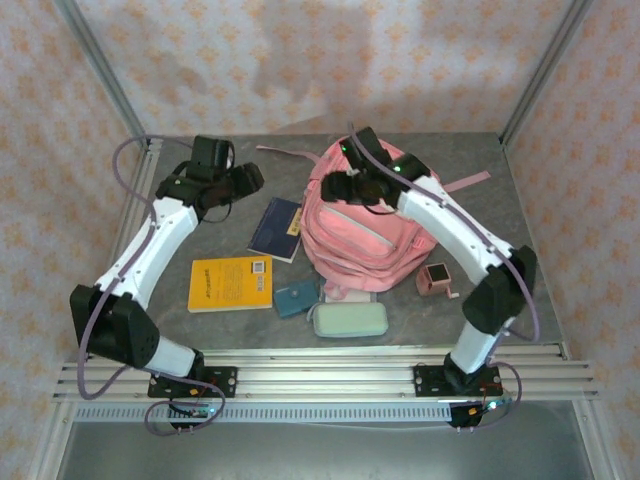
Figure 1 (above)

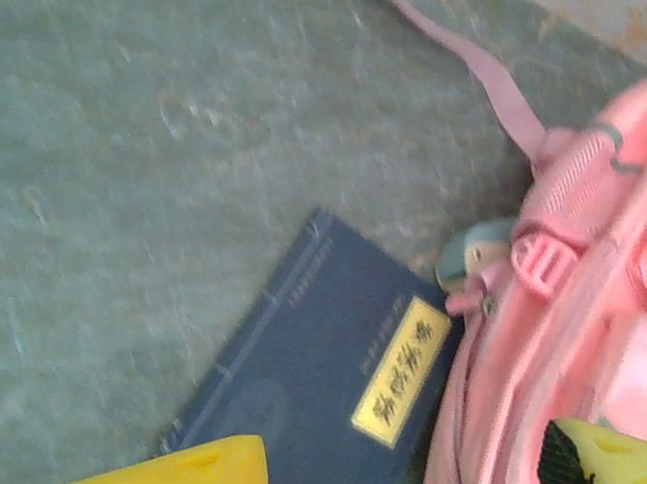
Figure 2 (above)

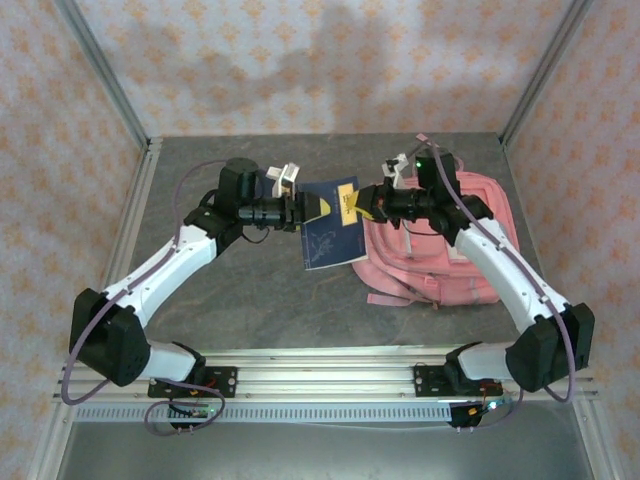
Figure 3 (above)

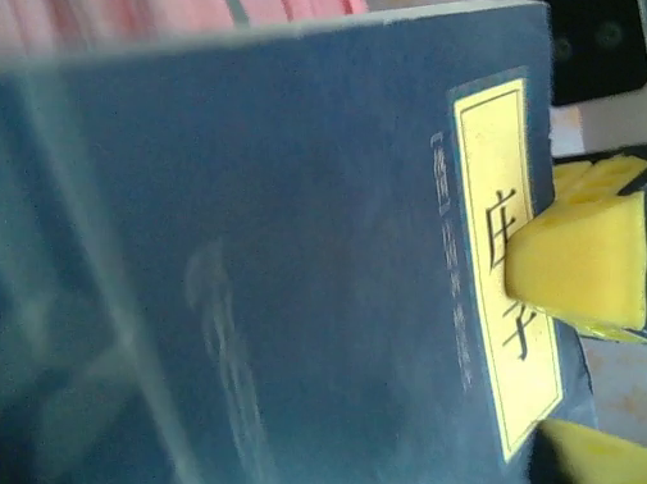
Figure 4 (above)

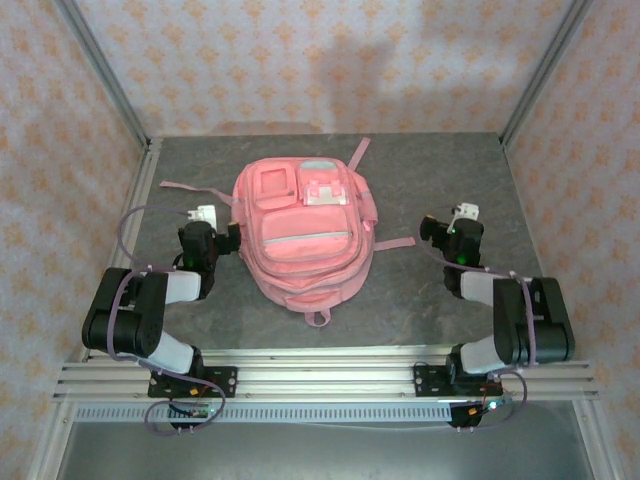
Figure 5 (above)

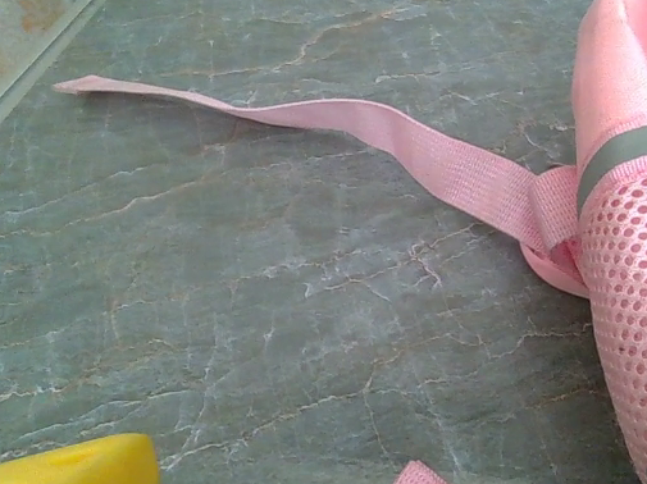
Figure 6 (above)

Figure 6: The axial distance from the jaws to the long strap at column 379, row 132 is 6.2 inches.
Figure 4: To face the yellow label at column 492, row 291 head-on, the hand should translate 0.8 inches right and 0.6 inches up.
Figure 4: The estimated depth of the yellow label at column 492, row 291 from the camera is 4.6 inches.
